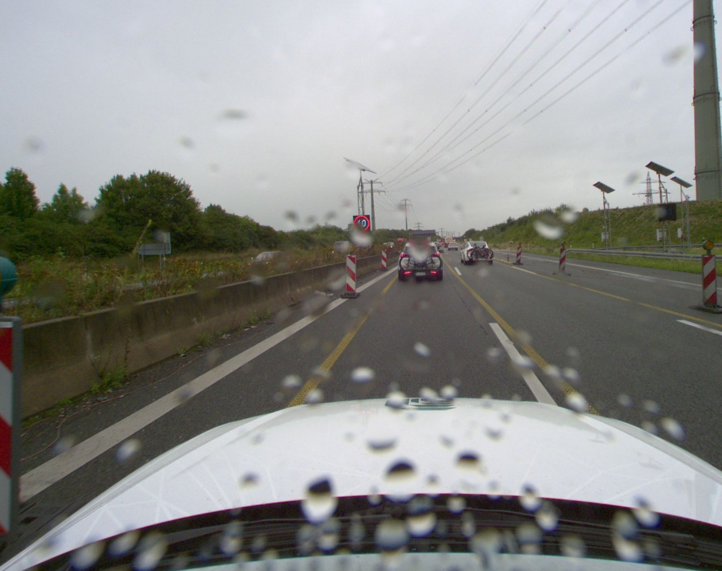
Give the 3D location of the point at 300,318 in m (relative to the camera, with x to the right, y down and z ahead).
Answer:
(-1.18, 0.64, 8.96)

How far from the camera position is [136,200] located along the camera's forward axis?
55.8 m

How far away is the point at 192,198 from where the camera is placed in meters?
63.2

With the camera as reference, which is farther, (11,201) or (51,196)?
(51,196)

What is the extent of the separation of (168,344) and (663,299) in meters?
10.6

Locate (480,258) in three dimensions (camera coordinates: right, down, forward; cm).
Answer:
(759, -167, 2555)

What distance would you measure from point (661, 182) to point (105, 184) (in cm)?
5998

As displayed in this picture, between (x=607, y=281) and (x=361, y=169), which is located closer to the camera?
(x=607, y=281)

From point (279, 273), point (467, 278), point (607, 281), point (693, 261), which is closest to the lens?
point (279, 273)

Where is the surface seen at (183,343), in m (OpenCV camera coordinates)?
(-2.49, 0.78, 6.52)

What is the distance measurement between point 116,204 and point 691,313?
60.2 meters

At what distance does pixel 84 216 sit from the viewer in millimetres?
54786

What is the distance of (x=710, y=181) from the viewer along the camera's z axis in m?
56.4

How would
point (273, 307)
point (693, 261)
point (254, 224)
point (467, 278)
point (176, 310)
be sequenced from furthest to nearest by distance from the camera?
point (254, 224), point (693, 261), point (467, 278), point (273, 307), point (176, 310)

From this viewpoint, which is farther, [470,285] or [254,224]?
[254,224]

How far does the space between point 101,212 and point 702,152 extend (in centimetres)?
8467

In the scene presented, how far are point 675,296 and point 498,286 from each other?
5.22 meters

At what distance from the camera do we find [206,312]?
7.24 m

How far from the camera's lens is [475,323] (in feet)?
25.4

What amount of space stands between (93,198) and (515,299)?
199ft

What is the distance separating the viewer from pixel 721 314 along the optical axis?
7700 mm

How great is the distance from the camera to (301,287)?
11954 millimetres

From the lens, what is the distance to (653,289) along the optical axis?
37.8 ft
